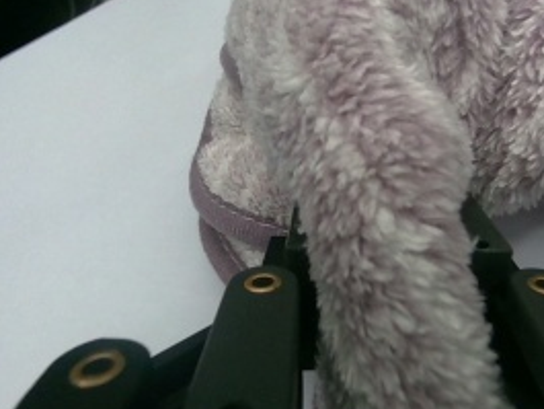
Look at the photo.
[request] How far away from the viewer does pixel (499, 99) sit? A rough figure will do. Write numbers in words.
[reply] Eighty-eight millimetres
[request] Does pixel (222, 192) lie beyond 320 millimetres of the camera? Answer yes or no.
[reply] No
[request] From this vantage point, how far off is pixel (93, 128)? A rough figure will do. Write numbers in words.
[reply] Two hundred thirty-seven millimetres
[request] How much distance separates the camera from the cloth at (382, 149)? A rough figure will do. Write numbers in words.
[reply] Seventy millimetres
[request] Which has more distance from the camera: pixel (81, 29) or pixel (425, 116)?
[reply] Pixel (81, 29)
